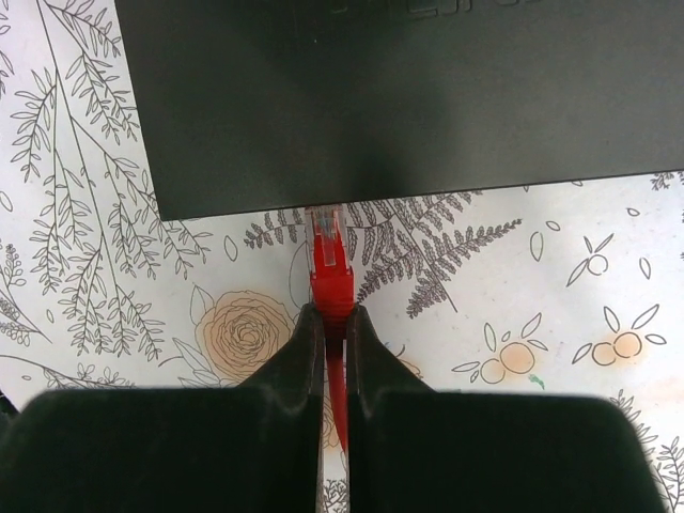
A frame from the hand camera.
Give the depth of the point at (421, 44) relative to the camera. I need it in inches. Answer in a sentence. -> That's 4.1 inches.
Compare the depth of the point at (235, 18) and the point at (5, 282); which is closer to the camera? Answer in a sentence. -> The point at (235, 18) is nearer.
At what distance from the camera does the point at (183, 336) appear in inches? Tell me briefly. -> Roughly 6.4 inches from the viewpoint.
The point at (239, 267) — depth in inches? Answer in a sentence. -> It's roughly 6.0 inches from the lens.
What distance separates the point at (113, 378) from the point at (239, 267) in inches? Tell me briefly. -> Just about 3.0 inches.
Need depth of the point at (72, 175) from the camera. I need it in inches. Tell me briefly. -> Close to 6.0 inches.
What's the depth to the point at (113, 378) in inches? Answer in a sentence. -> I'd say 6.8 inches.
